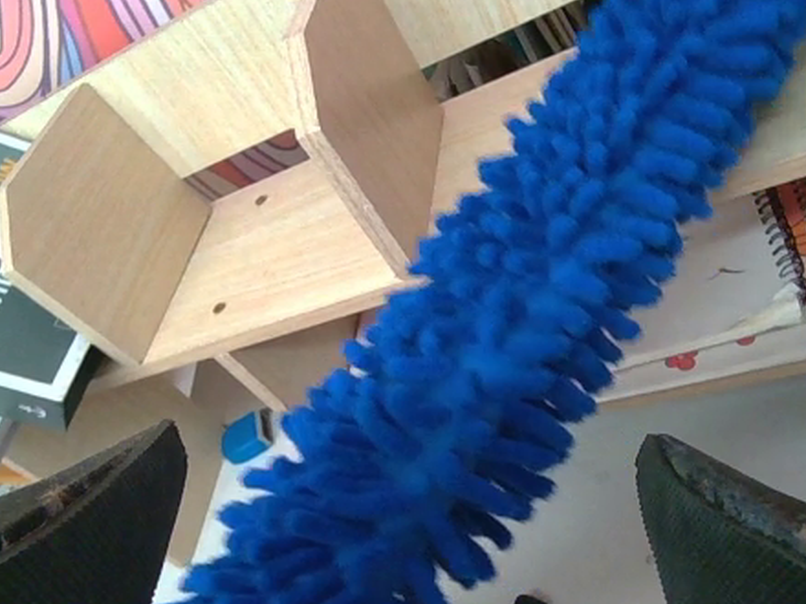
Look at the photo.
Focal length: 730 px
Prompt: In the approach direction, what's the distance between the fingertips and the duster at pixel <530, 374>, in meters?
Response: Still 0.045 metres.

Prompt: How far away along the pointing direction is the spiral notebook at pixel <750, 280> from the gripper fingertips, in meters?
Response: It's 0.194 metres.

